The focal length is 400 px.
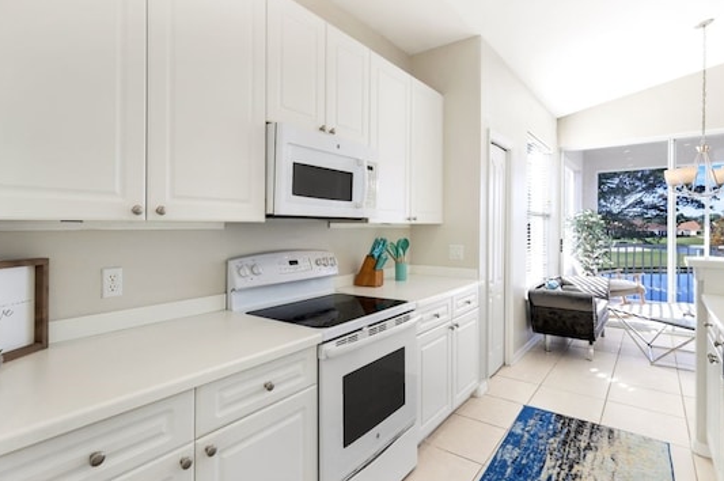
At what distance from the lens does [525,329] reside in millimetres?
4253

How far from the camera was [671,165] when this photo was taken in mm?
5235

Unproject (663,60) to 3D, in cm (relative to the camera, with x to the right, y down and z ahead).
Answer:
(314, -188, 425)

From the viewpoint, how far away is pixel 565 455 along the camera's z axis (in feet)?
7.80

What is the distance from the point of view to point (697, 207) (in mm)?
5142

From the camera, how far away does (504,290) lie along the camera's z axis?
3.77 m

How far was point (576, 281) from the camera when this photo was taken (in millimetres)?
4802

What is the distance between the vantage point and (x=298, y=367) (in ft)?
4.90

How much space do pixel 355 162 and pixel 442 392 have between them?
1.54 meters

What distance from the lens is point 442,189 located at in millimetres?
3315

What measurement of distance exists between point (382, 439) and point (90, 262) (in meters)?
1.49

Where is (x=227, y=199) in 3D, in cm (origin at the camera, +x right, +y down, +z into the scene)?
(-55, -17, 162)

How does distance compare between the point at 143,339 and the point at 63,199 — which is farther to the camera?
the point at 143,339

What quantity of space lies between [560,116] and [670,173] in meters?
1.90

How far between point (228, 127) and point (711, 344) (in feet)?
8.72

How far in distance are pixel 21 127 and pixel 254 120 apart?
0.82 metres

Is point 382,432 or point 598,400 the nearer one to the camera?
point 382,432

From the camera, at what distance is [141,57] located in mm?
1325

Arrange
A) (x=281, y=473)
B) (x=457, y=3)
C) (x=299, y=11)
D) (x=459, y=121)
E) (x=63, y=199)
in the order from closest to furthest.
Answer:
(x=63, y=199), (x=281, y=473), (x=299, y=11), (x=457, y=3), (x=459, y=121)

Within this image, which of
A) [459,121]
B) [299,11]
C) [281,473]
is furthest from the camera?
[459,121]

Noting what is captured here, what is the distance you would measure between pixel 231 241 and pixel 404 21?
2108 mm

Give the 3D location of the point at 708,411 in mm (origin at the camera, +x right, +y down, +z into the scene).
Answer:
(1958, 964, 2329)

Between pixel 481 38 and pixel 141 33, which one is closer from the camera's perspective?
pixel 141 33
